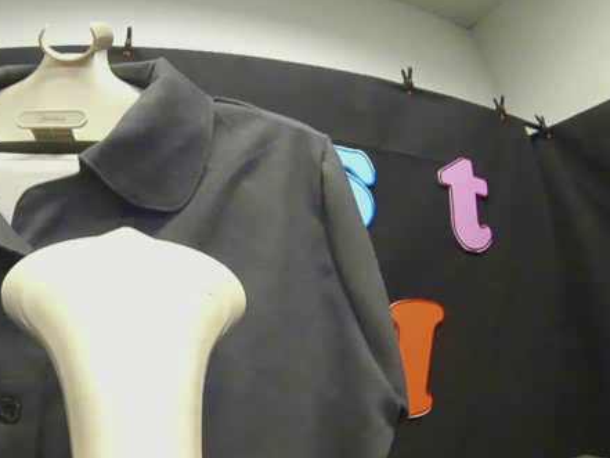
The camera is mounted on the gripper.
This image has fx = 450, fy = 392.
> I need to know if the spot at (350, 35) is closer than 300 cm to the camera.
Yes
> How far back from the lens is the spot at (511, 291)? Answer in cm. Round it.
Roughly 129 cm
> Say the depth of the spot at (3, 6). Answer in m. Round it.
Roughly 1.58 m
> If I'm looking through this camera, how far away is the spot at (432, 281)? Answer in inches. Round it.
Roughly 47 in
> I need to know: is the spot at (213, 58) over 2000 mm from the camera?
No
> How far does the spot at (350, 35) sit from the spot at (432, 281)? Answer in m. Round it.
Roughly 1.62 m
